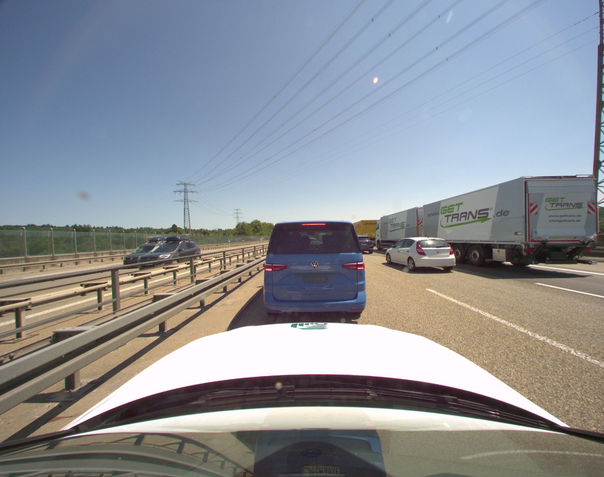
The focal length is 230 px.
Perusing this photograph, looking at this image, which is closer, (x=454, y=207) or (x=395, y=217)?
(x=454, y=207)

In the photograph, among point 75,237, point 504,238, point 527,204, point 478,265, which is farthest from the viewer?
point 75,237

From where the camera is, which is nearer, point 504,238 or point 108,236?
point 504,238

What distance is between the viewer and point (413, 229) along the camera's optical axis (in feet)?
56.3

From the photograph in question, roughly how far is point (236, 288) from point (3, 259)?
2416cm

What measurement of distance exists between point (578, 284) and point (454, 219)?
616 centimetres

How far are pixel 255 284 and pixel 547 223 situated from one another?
420 inches

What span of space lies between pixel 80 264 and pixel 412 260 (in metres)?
30.8

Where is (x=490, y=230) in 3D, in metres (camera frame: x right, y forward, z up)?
(8.13, 9.95, 0.27)

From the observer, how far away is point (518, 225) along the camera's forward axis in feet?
28.4

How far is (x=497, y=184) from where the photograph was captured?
9.57 m

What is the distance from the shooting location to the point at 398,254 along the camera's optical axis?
11209 millimetres

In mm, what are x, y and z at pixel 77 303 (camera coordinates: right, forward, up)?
(-6204, 6132, -1765)

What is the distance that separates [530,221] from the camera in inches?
325

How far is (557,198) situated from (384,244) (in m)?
16.4

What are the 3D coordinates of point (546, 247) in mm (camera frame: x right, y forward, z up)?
(9989, 9400, -420)

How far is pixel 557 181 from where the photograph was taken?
828 cm

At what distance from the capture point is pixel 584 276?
7824 millimetres

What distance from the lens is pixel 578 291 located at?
5.82 m

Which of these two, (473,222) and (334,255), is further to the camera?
(473,222)

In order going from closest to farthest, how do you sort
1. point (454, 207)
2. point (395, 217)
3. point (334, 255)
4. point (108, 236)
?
1. point (334, 255)
2. point (454, 207)
3. point (395, 217)
4. point (108, 236)

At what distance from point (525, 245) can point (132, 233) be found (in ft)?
128

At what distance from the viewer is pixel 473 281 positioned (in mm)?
7329
